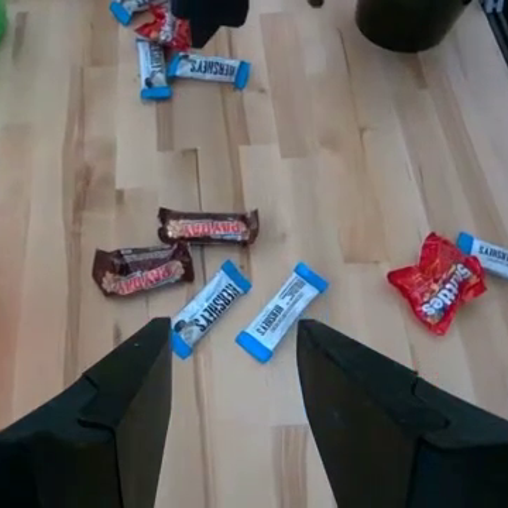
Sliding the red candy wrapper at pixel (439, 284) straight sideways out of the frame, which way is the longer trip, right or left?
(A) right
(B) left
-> (B) left
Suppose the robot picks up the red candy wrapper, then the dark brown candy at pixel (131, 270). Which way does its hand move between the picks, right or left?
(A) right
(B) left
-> (B) left
